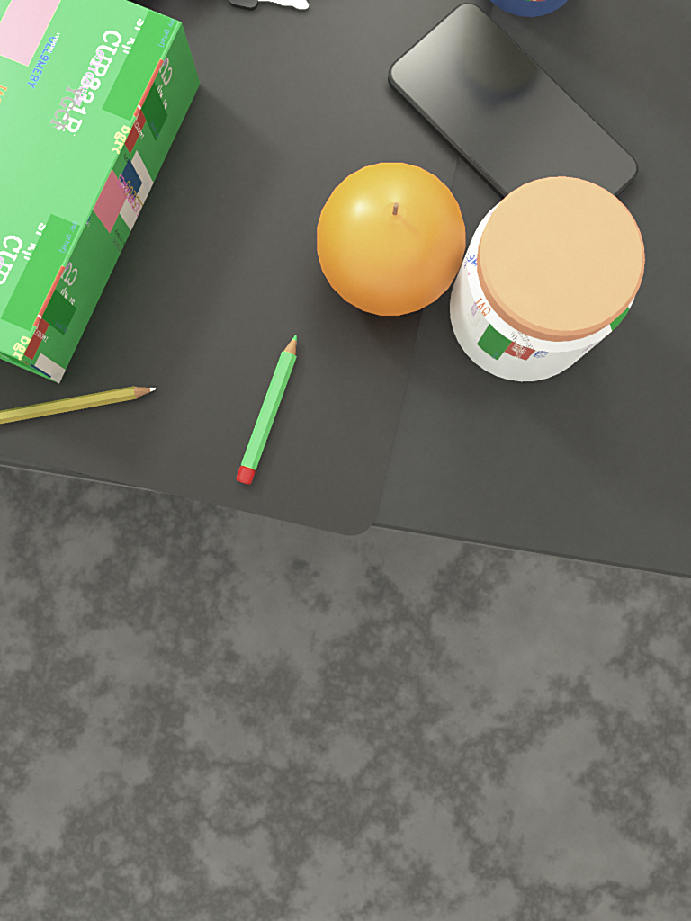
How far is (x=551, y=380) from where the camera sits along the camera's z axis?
1.627 feet

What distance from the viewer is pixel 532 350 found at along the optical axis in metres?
0.42

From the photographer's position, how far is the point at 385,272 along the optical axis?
0.43 m

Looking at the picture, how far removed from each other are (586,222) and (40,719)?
3.219 ft

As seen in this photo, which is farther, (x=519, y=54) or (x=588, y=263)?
(x=519, y=54)

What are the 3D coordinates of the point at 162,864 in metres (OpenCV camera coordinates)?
(-0.235, 0.520, 1.087)

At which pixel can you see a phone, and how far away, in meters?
[504, 108], 0.506 meters

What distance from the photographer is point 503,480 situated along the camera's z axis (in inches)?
19.26

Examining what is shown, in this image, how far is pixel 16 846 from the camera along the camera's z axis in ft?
3.57

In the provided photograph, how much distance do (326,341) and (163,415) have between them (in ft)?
0.34

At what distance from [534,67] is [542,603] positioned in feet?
2.51

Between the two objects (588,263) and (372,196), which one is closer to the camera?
(588,263)

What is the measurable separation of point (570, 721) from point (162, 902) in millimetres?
575

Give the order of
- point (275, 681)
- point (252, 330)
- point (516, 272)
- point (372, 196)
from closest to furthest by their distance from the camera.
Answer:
point (516, 272), point (372, 196), point (252, 330), point (275, 681)

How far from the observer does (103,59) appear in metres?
0.45

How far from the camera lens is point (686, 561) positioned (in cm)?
48.4

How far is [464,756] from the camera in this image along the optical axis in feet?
3.62

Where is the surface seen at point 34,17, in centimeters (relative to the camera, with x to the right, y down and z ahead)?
(-16.7, -23.9, 45.6)
